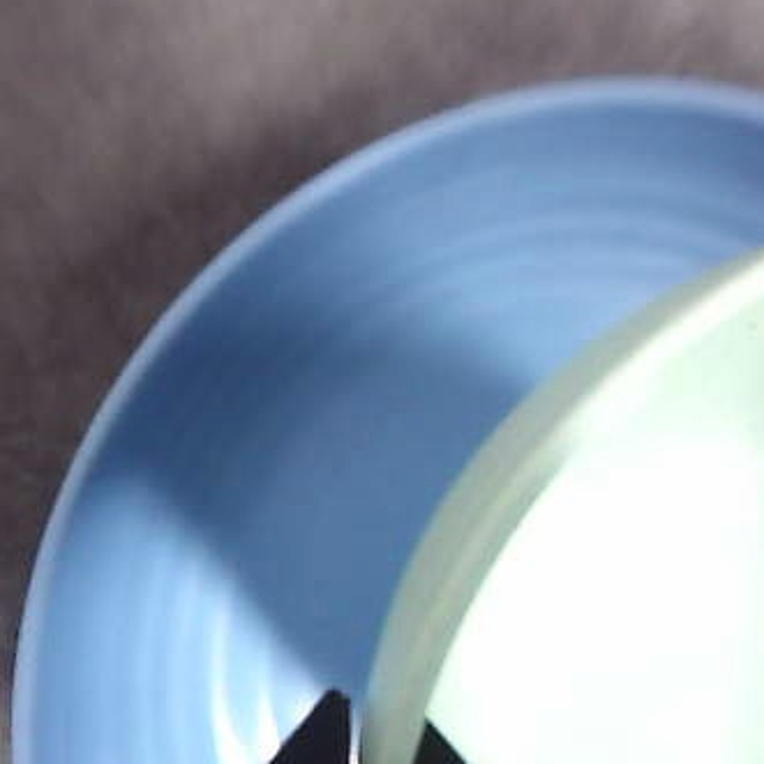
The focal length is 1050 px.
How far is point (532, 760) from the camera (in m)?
0.141
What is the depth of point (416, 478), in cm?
18.6
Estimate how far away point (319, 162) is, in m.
0.182
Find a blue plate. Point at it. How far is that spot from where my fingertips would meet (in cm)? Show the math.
Where the fingertips would meet: pixel (376, 721), depth ≈ 12.3 cm
Blue plate: pixel (266, 462), depth ≈ 17.8 cm
Ahead = object depth - fingertip depth = 17.8 - 12.3 = 5.5 cm
Right of the fingertips ≈ -1.8 cm
Down from the fingertips ≈ -3.1 cm
Total distance = √(ahead² + right² + down²) = √(5.5² + (-1.8)² + (-3.1)²) = 6.6 cm
